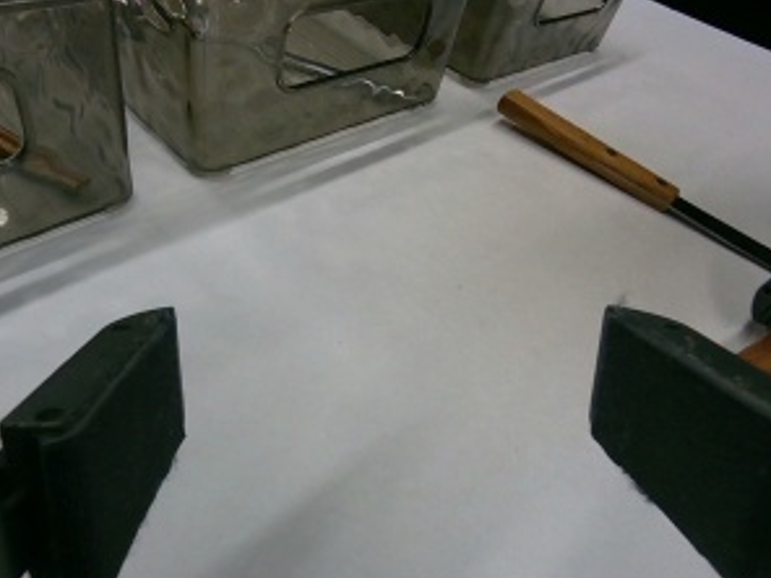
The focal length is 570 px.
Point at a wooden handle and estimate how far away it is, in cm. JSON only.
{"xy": [537, 121], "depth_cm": 28.4}
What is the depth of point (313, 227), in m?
0.219
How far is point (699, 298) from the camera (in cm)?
22.9
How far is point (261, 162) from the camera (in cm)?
24.1
